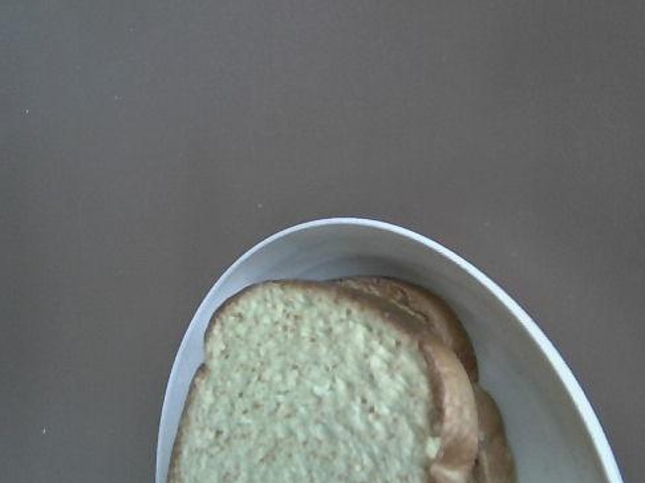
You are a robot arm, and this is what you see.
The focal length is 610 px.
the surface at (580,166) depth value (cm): 17.5
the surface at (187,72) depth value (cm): 32.4
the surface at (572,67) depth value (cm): 17.8
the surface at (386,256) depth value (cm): 20.0
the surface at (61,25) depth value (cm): 44.1
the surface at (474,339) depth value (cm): 18.4
